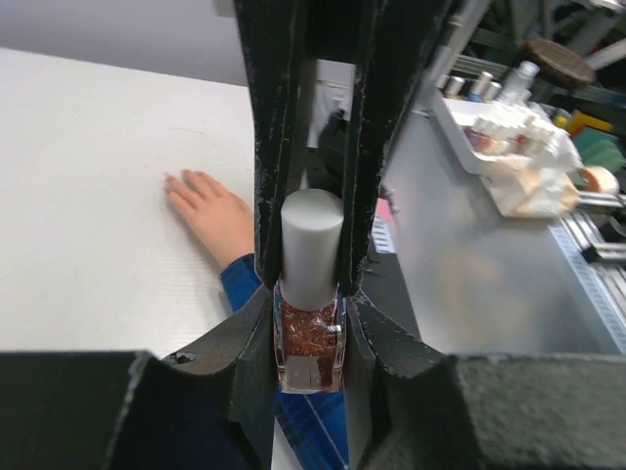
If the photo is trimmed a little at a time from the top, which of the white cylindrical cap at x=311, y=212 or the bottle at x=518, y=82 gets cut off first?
the bottle
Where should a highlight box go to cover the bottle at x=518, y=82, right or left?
right
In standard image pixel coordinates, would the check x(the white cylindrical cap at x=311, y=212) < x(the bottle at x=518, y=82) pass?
yes
